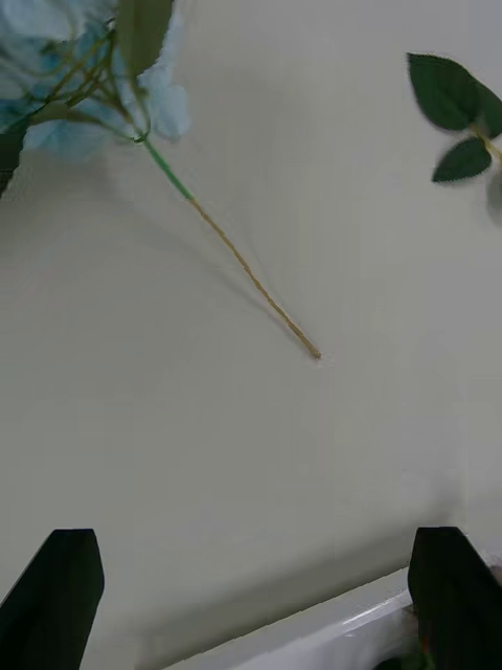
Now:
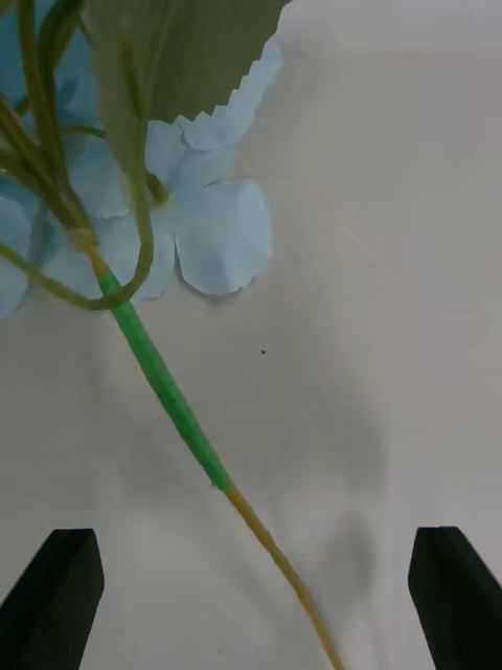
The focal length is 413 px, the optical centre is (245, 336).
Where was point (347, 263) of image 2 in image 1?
[220, 108]
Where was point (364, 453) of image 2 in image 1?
[242, 183]
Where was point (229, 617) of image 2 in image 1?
[203, 258]
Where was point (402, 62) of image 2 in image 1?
[225, 26]
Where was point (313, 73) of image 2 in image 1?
[192, 33]
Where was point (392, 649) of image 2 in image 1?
[269, 261]
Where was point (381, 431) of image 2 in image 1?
[246, 174]
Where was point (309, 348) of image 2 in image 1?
[212, 143]
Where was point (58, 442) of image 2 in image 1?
[120, 194]
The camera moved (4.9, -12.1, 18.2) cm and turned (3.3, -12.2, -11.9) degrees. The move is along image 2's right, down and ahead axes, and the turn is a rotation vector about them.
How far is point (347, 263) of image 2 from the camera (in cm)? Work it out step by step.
Same point in image 1: (220, 108)
Lens distortion: small
Without the rotation = (220, 108) rotated by (-3.3, 12.2, 11.9) degrees = (352, 142)
Disparity in y = 142 - 263 = -121 px
Pixels from centre = 142 - 336 = -194 px
Depth = (focal length * move down - pixels from centre * move ahead) / disparity = (413 * (-12.1) - (-194) * 18.2) / (-121) = (-4997.3 - (-3530.8)) / (-121) = -1466.5 / (-121) = 12.1 cm
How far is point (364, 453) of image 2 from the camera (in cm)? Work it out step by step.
Same point in image 1: (242, 183)
Lens distortion: small
Without the rotation = (242, 183) rotated by (-3.3, 12.2, 11.9) degrees = (360, 217)
Disparity in y = 217 - 453 = -236 px
Pixels from centre = 217 - 336 = -119 px
Depth = (focal length * move down - pixels from centre * move ahead) / disparity = (413 * (-12.1) - (-119) * 18.2) / (-236) = (-4997.3 - (-2165.8)) / (-236) = -2831.5 / (-236) = 12.0 cm
